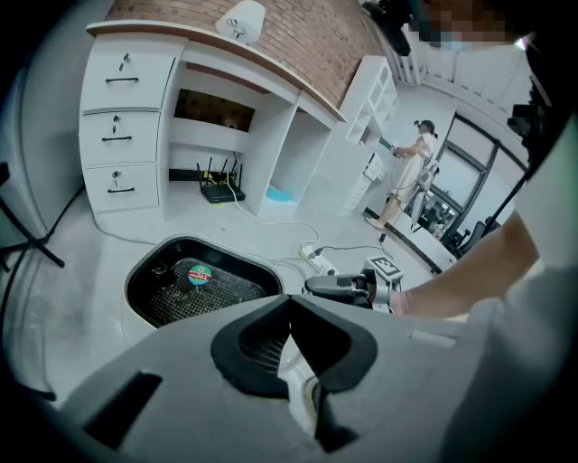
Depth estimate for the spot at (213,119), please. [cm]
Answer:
roughly 73.1 cm
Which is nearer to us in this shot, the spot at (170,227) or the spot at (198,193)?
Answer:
the spot at (170,227)
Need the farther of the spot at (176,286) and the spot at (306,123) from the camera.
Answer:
the spot at (306,123)
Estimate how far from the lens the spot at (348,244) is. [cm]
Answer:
roughly 99.4 cm
